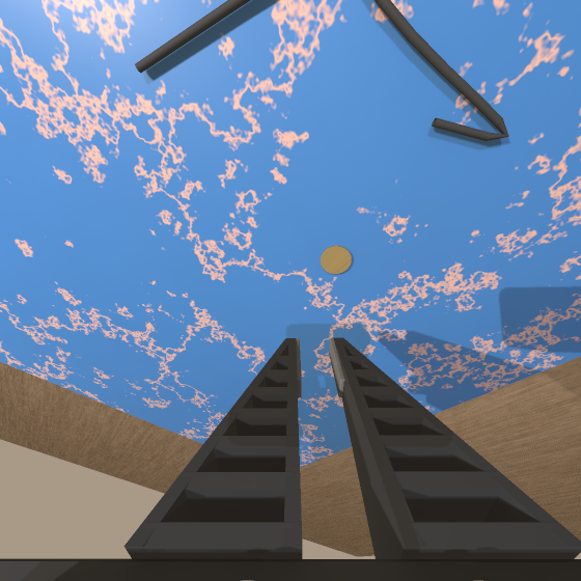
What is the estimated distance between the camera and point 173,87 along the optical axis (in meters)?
0.112

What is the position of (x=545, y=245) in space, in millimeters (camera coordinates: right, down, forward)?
(145, -26, 134)

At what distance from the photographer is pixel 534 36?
9.1 centimetres

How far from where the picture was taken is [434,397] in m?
0.224

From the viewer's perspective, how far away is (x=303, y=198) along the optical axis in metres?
0.134

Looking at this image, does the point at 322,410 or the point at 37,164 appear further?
the point at 322,410

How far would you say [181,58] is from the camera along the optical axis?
0.348ft

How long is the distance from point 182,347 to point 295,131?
20.0cm

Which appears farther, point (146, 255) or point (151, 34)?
point (146, 255)

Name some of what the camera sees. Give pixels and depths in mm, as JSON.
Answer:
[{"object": "coin", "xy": [335, 259], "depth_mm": 152}]

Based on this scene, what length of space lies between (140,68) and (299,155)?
0.080 m

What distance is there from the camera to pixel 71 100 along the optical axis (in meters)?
0.120

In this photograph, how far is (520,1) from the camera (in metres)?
0.087

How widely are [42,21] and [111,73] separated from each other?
3.1 cm

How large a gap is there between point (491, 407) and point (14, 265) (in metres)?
1.890

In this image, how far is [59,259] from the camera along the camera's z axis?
0.179 meters

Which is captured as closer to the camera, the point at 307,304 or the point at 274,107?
the point at 274,107

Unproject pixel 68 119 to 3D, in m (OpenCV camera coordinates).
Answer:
(-0.118, -0.091, 0.125)
